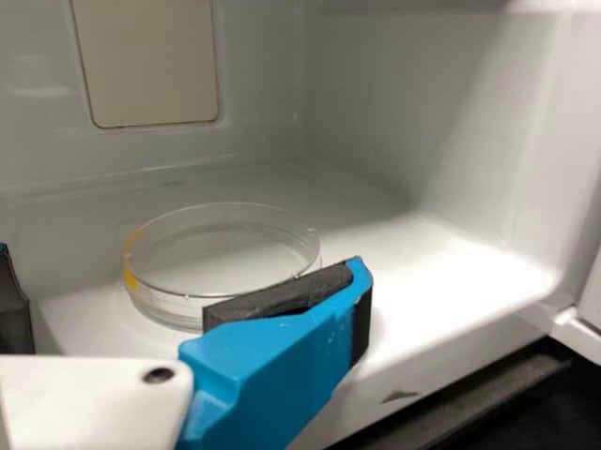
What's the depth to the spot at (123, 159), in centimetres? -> 32.7 cm
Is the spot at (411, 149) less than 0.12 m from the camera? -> no
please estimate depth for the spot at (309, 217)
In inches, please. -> 10.9 in
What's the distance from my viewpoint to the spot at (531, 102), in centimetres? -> 19.3 cm
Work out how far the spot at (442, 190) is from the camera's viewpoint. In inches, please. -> 9.9 in
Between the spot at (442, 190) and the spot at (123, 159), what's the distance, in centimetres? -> 23.5 cm
